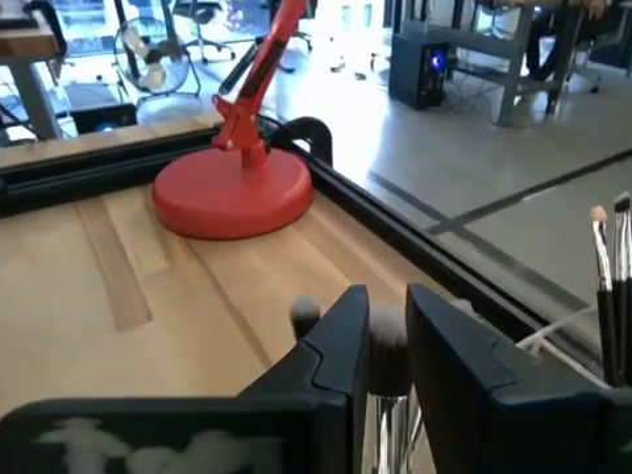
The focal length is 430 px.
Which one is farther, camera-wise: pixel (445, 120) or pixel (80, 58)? Pixel (80, 58).
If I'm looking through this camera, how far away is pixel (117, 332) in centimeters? 28.5 centimeters.
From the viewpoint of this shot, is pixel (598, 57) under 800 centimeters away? Yes.
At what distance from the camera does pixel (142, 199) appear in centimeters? 43.1 centimeters.
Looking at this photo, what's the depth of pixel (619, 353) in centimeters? 16.9 centimeters.
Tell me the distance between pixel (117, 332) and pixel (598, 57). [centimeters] 525.3 centimeters.
